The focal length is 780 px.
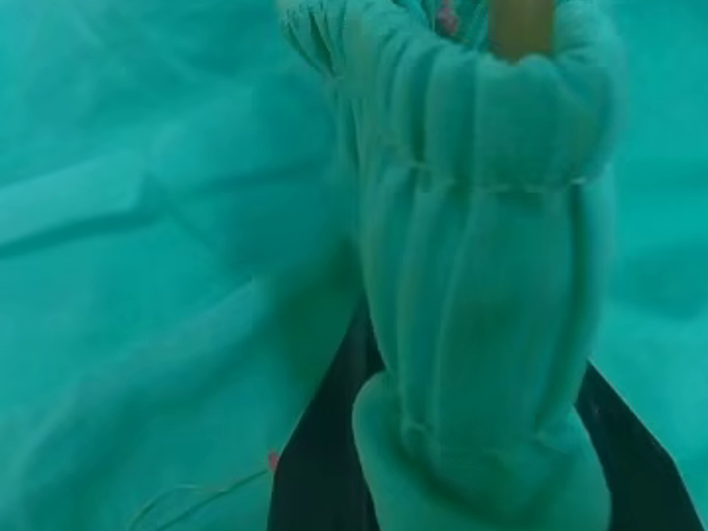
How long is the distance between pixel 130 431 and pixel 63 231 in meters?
0.038

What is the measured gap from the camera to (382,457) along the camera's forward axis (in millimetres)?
62

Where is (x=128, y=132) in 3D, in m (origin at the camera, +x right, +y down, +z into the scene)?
(-0.040, -0.024, 0.138)

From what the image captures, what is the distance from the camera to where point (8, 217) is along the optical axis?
0.440 feet

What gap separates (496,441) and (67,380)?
80 millimetres

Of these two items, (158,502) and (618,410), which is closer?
(618,410)

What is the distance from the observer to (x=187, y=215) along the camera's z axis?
0.422 feet

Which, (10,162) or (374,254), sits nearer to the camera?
(374,254)

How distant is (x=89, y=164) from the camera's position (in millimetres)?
136

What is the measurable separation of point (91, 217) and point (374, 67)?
86 millimetres

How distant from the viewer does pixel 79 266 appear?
0.128m

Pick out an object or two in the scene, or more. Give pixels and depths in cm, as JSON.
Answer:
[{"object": "gathered waistband", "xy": [467, 146], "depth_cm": 5.3}]

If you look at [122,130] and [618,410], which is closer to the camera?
[618,410]

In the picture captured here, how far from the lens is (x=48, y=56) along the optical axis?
0.469ft

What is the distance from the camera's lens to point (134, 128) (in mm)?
138

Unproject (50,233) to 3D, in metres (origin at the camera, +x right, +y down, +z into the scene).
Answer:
(-0.051, -0.006, 0.131)

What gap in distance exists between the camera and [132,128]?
0.138 meters
